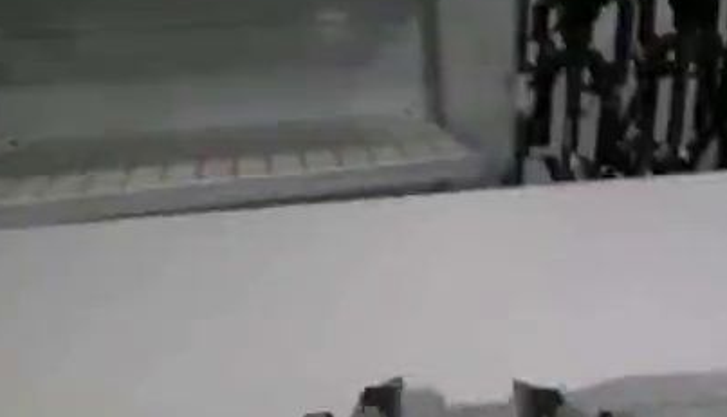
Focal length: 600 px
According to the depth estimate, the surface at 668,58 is 4.0 feet from the camera.
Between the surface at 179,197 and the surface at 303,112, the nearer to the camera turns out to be the surface at 179,197.
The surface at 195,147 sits 4.0 feet from the camera.
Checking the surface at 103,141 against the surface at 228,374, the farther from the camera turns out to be the surface at 103,141.
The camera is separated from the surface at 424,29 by 4.4 feet.
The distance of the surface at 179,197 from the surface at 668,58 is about 3.3 feet.
